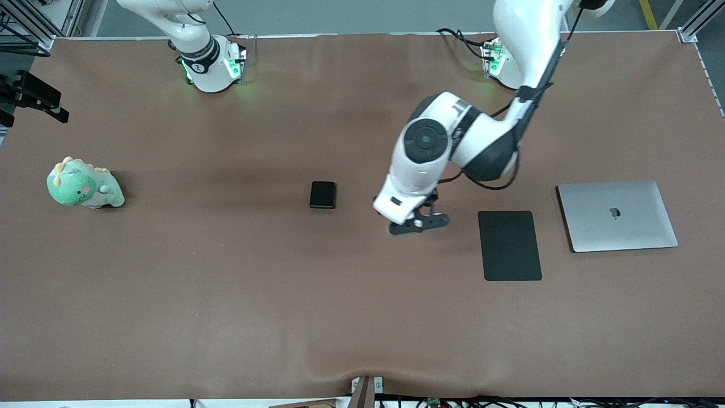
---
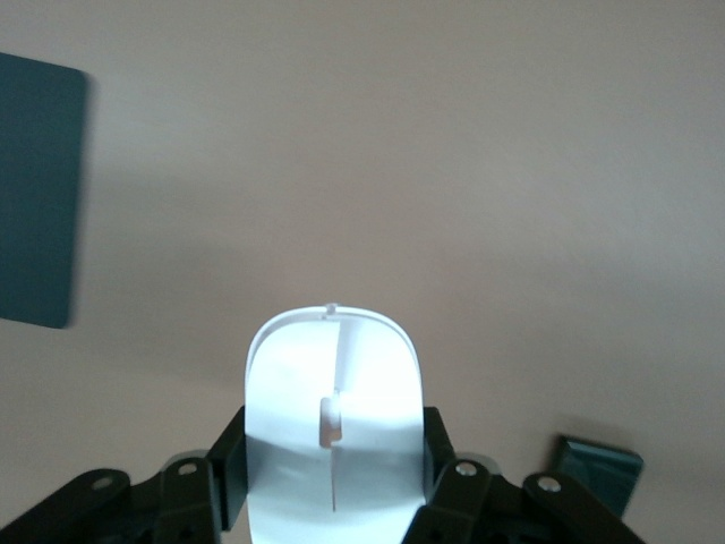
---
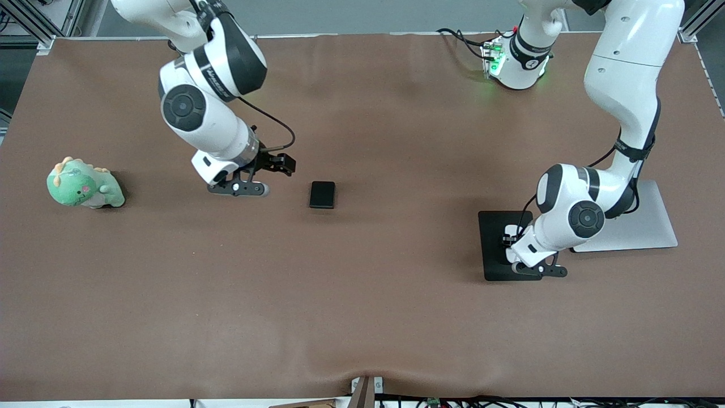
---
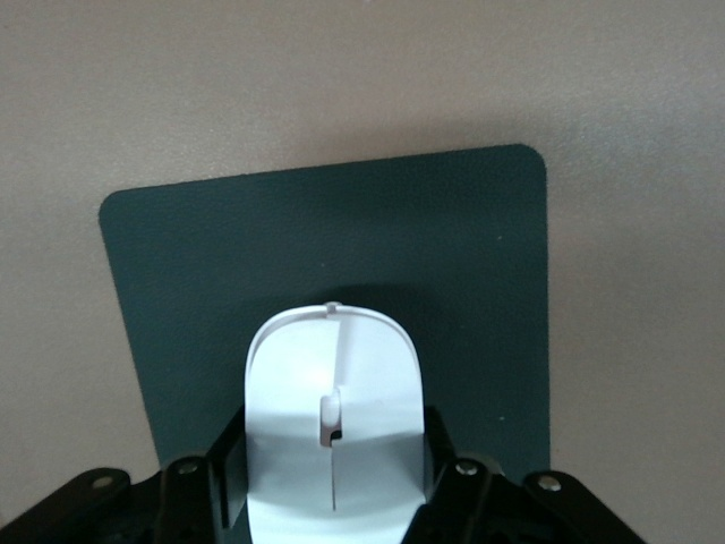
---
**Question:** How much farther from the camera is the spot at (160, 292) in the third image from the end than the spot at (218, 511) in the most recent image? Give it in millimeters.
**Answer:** 265 millimeters.

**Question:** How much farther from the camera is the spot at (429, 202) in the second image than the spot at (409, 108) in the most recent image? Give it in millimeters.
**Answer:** 195 millimeters.

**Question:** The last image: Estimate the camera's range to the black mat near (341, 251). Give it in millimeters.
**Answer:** 165 millimeters.

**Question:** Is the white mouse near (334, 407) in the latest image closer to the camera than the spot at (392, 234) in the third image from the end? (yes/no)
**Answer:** Yes.

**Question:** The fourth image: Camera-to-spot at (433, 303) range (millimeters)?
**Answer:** 170 millimeters.

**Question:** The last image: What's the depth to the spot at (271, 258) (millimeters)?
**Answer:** 165 millimeters.

